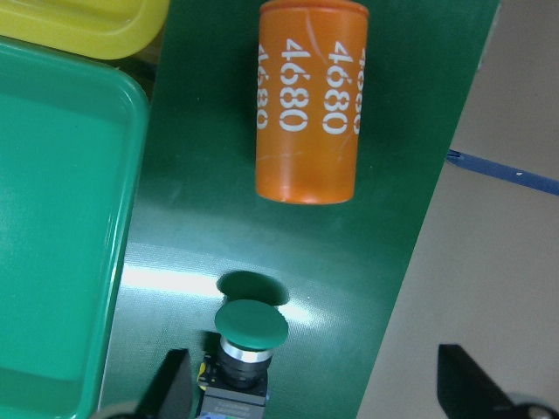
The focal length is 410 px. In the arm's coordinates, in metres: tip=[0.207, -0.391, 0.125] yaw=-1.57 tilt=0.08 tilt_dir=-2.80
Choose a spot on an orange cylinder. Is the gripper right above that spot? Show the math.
Orange cylinder: at (313, 39)
Where the gripper would land: (300, 296)
Error right in the image: about 0.003 m
Error up in the image: about 0.120 m
Image right, in the arm's axes = (cos(yaw), sin(yaw)) = (cos(-1.57), sin(-1.57)) = (0.001, -1.000)
Image up, in the arm's axes = (-sin(yaw), cos(yaw)) = (1.000, 0.001)
Move = error right * image right + error up * image up = 0.003 * (0.001, -1.000) + 0.120 * (1.000, 0.001) = (0.120, -0.003) m
Target = tip + move = (0.207, -0.391) + (0.120, -0.003) = (0.327, -0.394) m
Length of the move = sqrt(0.120^2 + (-0.003)^2) = 0.120 m
Lined up (within 0.02 m)? 0.120 >= 0.02, so no
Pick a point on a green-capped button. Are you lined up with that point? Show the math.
Green-capped button: at (249, 323)
Where the gripper would land: (300, 296)
Error right in the image: about -0.027 m
Error up in the image: about -0.007 m
Image right, in the arm's axes = (cos(yaw), sin(yaw)) = (cos(-1.57), sin(-1.57)) = (0.001, -1.000)
Image up, in the arm's axes = (-sin(yaw), cos(yaw)) = (1.000, 0.001)
Move = error right * image right + error up * image up = -0.027 * (0.001, -1.000) + (-0.007) * (1.000, 0.001) = (-0.007, 0.027) m
Target = tip + move = (0.207, -0.391) + (-0.007, 0.027) = (0.200, -0.364) m
Length of the move = sqrt((-0.007)^2 + 0.027^2) = 0.028 m
Lined up (within 0.02 m)? 0.028 >= 0.02, so no
